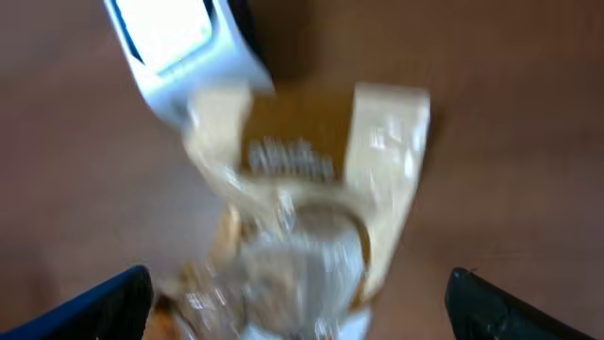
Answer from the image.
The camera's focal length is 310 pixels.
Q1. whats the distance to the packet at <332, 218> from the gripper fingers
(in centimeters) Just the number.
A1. 9.3

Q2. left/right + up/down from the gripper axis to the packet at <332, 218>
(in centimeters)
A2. 2.0 right, 3.3 down

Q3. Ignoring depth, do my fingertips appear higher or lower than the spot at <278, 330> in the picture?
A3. higher

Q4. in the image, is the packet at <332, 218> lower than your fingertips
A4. no

